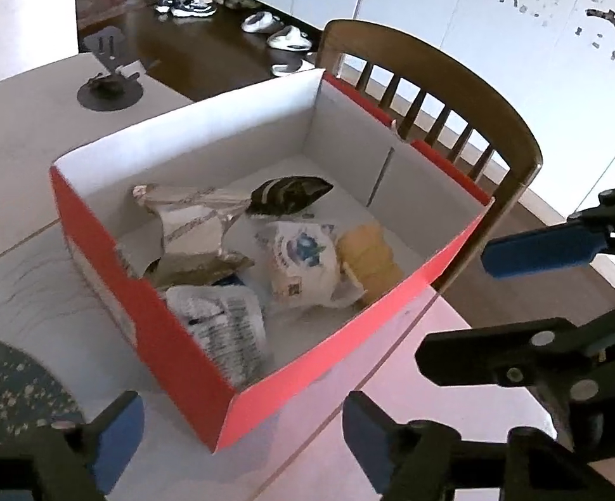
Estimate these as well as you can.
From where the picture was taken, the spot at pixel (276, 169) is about 517 mm away.
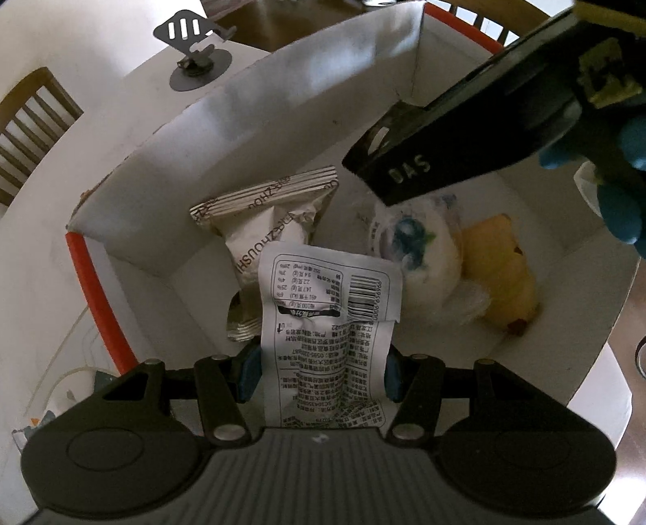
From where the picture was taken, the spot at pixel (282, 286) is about 124 mm away.
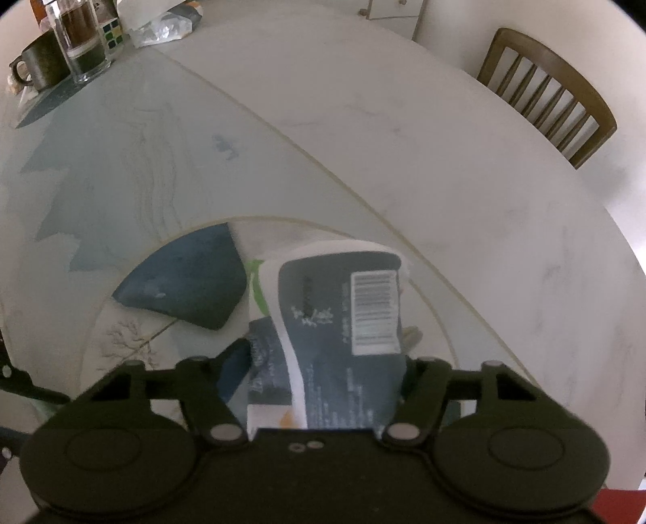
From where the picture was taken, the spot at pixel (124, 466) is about 40 mm away.
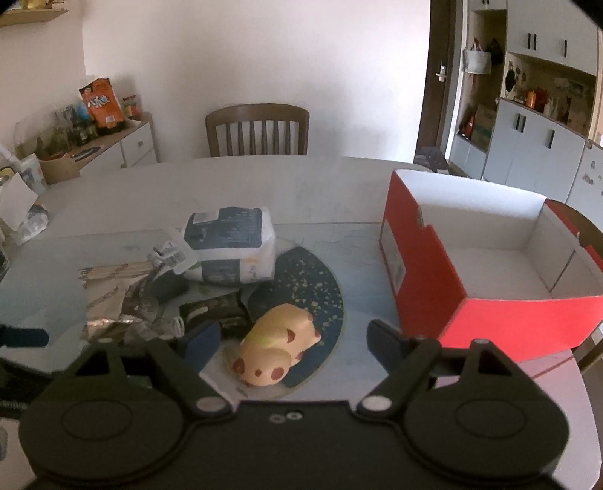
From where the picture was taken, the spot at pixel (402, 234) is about 253 mm away.
